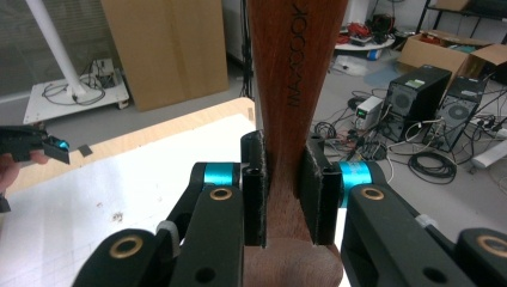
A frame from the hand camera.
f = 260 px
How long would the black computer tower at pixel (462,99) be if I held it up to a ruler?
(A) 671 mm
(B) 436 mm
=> B
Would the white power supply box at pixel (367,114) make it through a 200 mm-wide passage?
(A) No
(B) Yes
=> B
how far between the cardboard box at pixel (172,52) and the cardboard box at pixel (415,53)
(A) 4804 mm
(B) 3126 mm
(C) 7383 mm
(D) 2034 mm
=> D
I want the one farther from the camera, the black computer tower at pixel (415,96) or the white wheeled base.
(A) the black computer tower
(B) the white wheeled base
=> B
